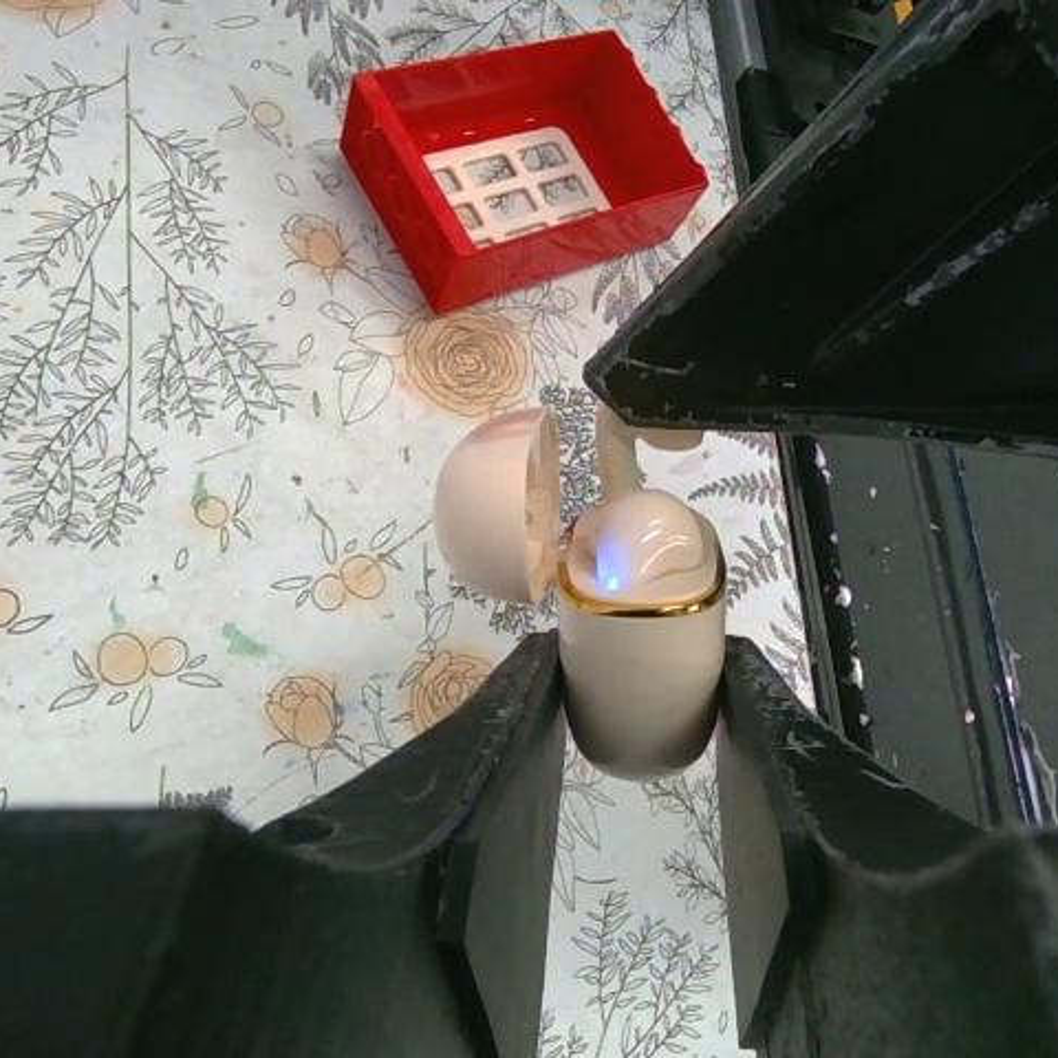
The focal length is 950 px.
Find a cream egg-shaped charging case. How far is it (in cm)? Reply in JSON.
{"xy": [638, 563], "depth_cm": 11.9}
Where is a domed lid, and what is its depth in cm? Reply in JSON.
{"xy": [494, 490], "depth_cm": 11.5}
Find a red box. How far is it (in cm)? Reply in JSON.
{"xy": [567, 82], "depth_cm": 32.4}
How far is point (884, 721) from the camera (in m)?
0.31
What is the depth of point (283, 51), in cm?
30.1
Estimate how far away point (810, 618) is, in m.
0.31
